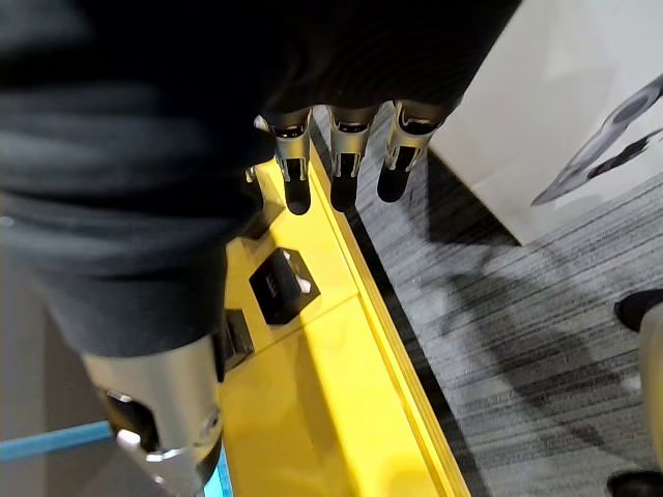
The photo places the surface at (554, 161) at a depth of 277 millimeters.
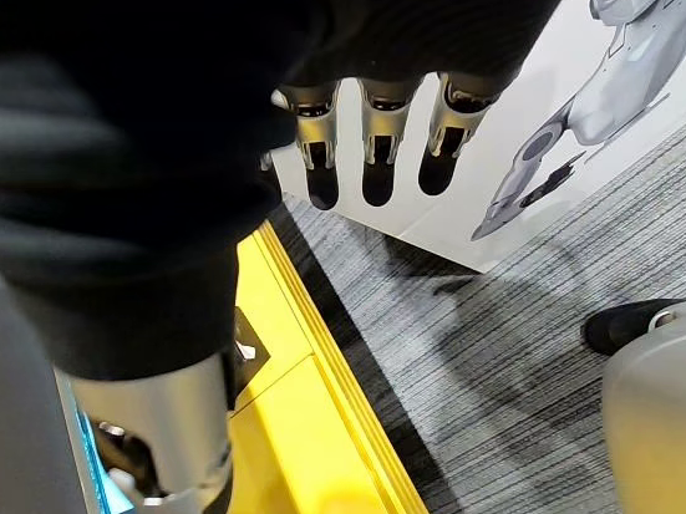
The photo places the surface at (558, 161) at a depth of 345 millimeters.
